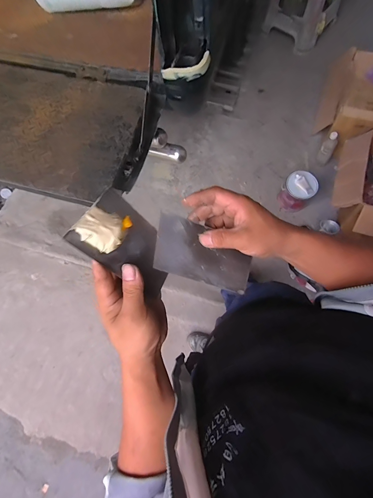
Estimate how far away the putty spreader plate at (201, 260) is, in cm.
34.3
